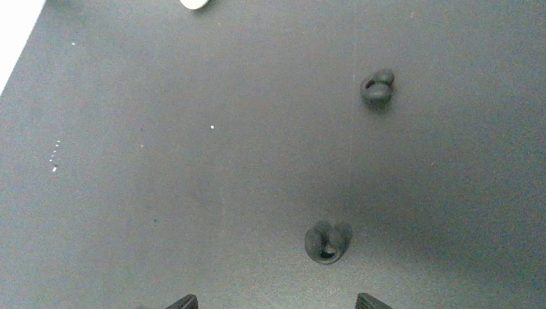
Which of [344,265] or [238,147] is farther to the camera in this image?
[238,147]

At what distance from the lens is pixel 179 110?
28.8 cm

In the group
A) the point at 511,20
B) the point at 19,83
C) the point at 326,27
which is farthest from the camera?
the point at 19,83

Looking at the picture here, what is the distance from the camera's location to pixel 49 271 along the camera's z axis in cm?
29.2

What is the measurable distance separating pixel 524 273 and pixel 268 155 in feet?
0.546

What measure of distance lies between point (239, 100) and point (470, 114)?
17.7 cm

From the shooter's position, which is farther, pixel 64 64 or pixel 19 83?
pixel 19 83

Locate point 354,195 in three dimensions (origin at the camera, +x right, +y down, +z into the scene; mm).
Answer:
(57, 27, 187)

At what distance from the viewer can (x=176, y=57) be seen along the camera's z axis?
320 millimetres

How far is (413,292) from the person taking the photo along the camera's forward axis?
0.512 feet

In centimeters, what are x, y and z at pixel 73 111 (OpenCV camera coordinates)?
(-26.9, -6.0, 37.9)

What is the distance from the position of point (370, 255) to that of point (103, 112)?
34.1 centimetres

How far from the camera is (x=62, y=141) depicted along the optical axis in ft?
1.200

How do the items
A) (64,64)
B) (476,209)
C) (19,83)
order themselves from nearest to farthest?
(476,209) < (64,64) < (19,83)

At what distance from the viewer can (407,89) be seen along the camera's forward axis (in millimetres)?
195

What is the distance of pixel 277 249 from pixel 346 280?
50 mm

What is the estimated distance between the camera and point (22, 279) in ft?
1.005

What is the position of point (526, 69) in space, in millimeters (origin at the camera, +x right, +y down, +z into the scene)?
(157, -53, 169)

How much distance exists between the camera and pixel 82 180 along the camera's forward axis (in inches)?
12.58

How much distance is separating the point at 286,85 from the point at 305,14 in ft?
0.250

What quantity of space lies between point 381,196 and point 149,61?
30.8 cm

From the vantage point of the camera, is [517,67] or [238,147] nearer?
[517,67]

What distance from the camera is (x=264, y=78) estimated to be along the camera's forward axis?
25.3 cm
